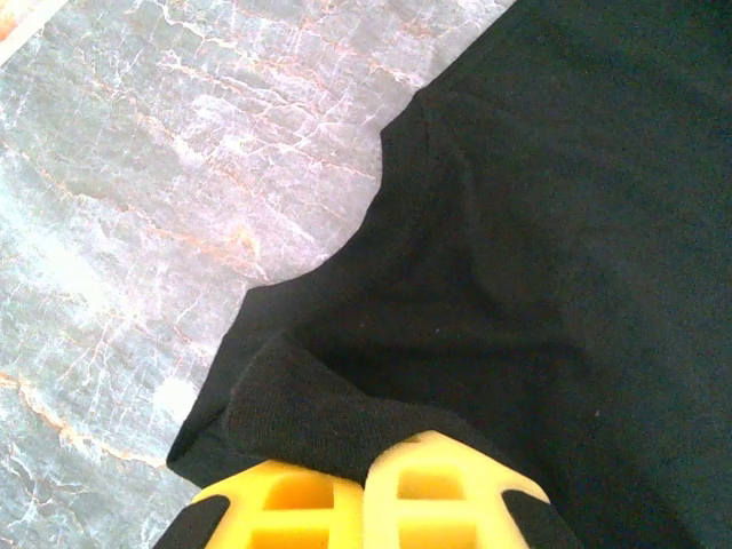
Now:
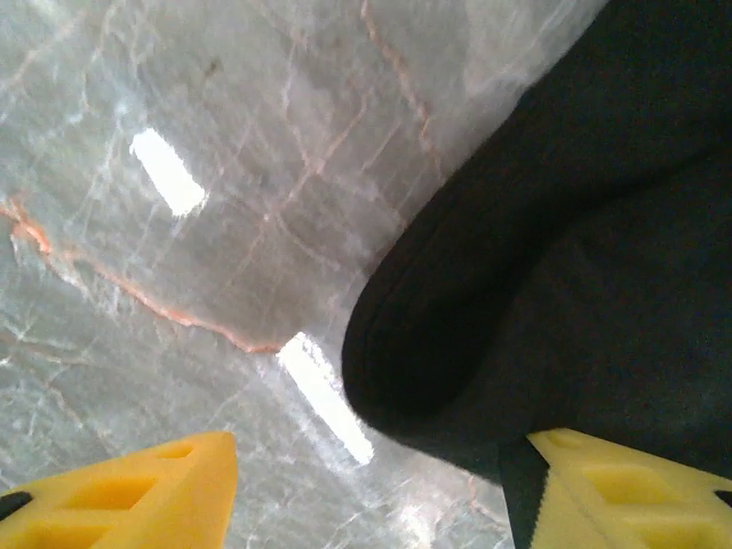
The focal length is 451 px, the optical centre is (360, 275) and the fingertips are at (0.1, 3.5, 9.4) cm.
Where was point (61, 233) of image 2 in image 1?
[78, 429]
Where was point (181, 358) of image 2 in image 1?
[128, 478]
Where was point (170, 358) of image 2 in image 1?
[123, 480]
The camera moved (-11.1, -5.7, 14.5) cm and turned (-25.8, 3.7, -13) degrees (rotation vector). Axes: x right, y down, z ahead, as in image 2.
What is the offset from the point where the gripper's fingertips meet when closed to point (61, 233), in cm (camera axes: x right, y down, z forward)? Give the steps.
Same point in image 1: (78, 429)
Lens distortion: small
Without the rotation = (78, 429) rotated by (25.8, -3.7, 13) degrees = (36, 152)
Disparity in y = 152 - 233 = -81 px
Pixels from centre = 152 - 275 = -123 px
Depth = (focal length * move down - pixels from centre * move ahead) / disparity = (451 * (-5.7) - (-123) * 14.5) / (-81) = (-2570.7 - (-1783.5)) / (-81) = -787.2 / (-81) = 9.7 cm
Right of the camera = (x - centre x) * depth / focal length = (61 - 360) * 9.7 / 451 = -6.4 cm
Down from the camera = (y - centre y) * depth / focal length = (233 - 275) * 9.7 / 451 = -0.9 cm
Offset = (right, down, depth) - fingertips = (-6.4, -0.9, 9.7) - (0.1, 3.5, 9.4) = (-6.5, -4.4, 0.3) cm
Between the fingers? no
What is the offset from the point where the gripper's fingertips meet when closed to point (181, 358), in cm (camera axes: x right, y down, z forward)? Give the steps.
Same point in image 1: (128, 478)
Lens distortion: small
Without the rotation = (128, 478) rotated by (25.8, -3.7, 13) degrees = (91, 210)
Disparity in y = 210 - 358 = -148 px
Pixels from centre = 210 - 275 = -65 px
Depth = (focal length * move down - pixels from centre * move ahead) / disparity = (451 * (-5.7) - (-65) * 14.5) / (-148) = (-2570.7 - (-942.5)) / (-148) = -1628.2 / (-148) = 11.0 cm
Right of the camera = (x - centre x) * depth / focal length = (181 - 360) * 11.0 / 451 = -4.4 cm
Down from the camera = (y - centre y) * depth / focal length = (358 - 275) * 11.0 / 451 = 2.0 cm
Offset = (right, down, depth) - fingertips = (-4.4, 2.0, 11.0) - (0.1, 3.5, 9.4) = (-4.5, -1.5, 1.6) cm
Between the fingers? no
